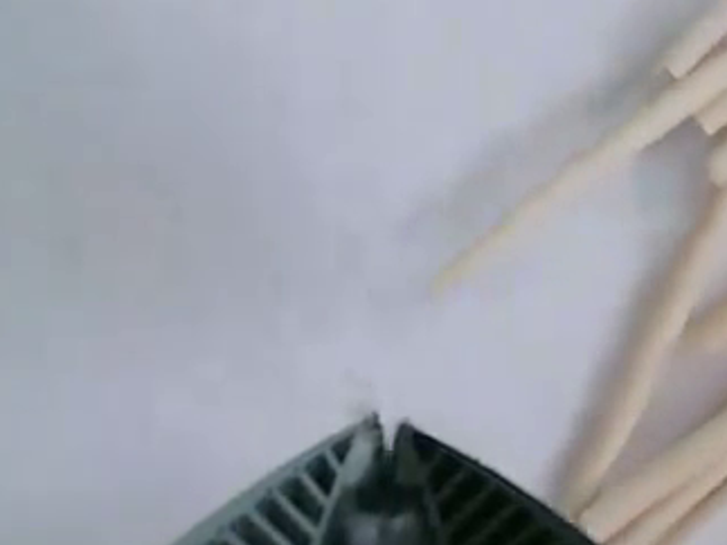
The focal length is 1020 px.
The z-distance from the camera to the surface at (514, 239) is 18 centimeters.
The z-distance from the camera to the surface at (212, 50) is 18 centimeters.
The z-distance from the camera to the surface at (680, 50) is 17 centimeters.
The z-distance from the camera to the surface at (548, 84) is 18 centimeters.
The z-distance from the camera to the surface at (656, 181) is 17 centimeters.
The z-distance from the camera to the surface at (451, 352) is 19 centimeters.
